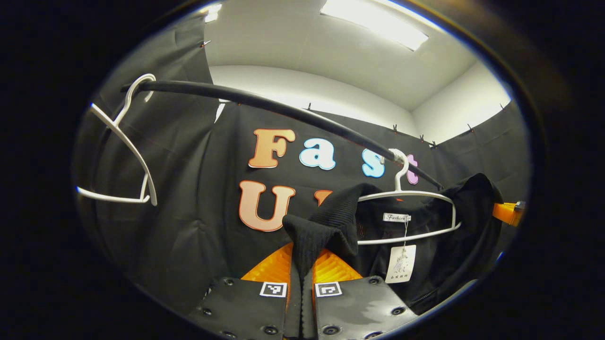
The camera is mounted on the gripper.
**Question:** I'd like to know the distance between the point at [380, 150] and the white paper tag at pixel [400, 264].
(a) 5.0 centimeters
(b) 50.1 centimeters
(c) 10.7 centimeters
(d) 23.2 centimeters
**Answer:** (d) 23.2 centimeters

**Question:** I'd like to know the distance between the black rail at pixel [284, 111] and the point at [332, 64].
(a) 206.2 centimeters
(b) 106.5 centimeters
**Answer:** (a) 206.2 centimeters

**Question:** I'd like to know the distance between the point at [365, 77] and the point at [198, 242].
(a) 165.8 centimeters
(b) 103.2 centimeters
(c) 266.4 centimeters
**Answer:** (c) 266.4 centimeters

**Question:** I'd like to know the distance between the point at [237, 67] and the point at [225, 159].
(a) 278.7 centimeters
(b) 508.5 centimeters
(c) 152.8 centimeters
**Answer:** (c) 152.8 centimeters

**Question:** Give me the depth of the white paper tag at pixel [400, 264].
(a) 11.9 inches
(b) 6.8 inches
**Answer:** (b) 6.8 inches

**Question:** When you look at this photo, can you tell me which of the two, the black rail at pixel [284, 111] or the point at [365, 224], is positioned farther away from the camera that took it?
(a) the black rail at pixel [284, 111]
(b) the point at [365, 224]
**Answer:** (b) the point at [365, 224]

